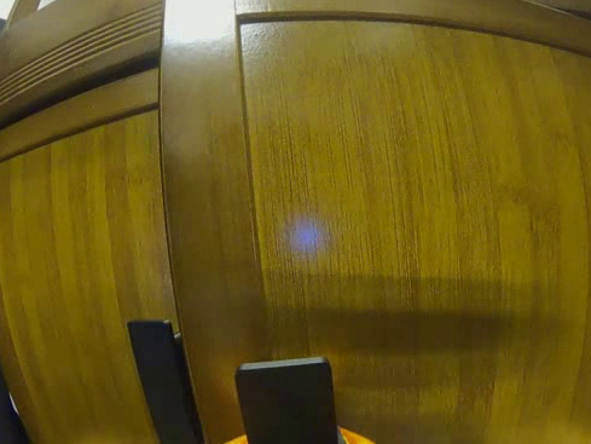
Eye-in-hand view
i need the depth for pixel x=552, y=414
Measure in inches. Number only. 7.2
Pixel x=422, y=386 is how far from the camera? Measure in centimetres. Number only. 18.8
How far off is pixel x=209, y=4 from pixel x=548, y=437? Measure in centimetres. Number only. 36.8
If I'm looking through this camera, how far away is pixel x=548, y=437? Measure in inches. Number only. 7.2
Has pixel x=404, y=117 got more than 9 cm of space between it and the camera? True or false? true
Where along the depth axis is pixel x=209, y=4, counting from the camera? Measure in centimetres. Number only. 17.9
